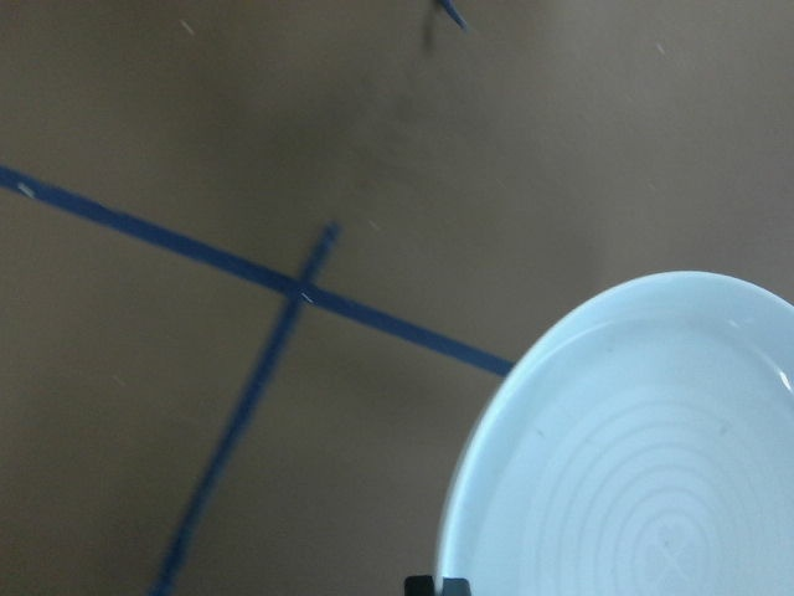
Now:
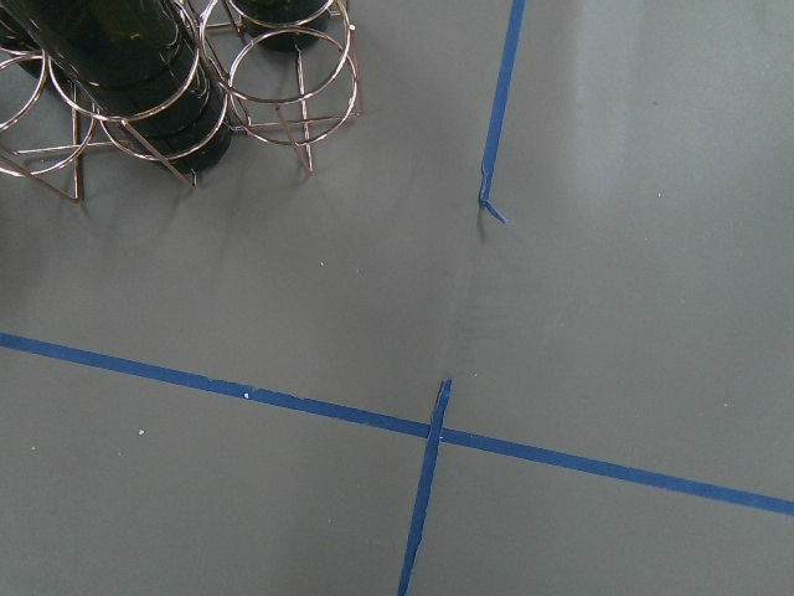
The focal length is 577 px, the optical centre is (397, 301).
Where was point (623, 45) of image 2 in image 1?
out of view
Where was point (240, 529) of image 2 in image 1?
out of view
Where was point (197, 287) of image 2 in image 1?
out of view
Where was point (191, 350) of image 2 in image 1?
out of view
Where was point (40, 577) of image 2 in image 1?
out of view
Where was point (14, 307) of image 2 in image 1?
out of view
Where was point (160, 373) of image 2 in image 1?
out of view
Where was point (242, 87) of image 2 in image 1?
out of view
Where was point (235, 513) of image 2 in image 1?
out of view
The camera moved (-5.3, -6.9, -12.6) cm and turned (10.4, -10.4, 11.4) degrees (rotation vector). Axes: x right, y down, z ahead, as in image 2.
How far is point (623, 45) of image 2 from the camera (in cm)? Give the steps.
Match in image 1: out of view, so can't triangulate
Depth by eye ≈ 46.4 cm
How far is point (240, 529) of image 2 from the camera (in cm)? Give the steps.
Match in image 1: out of view, so can't triangulate
Depth by eye ≈ 40.3 cm
